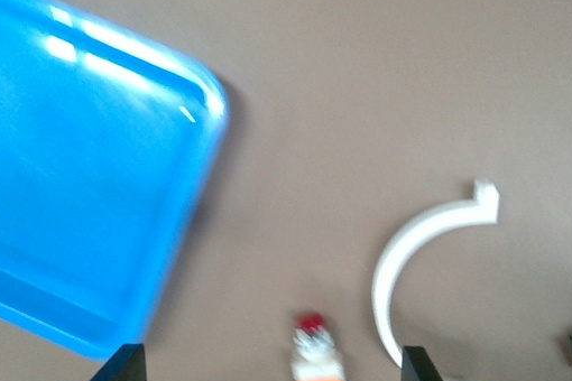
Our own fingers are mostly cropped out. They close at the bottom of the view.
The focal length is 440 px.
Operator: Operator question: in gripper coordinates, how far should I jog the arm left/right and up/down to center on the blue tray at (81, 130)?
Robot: Left: 7.0 inches, up: 4.3 inches.
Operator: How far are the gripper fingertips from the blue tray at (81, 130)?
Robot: 11.9 inches.
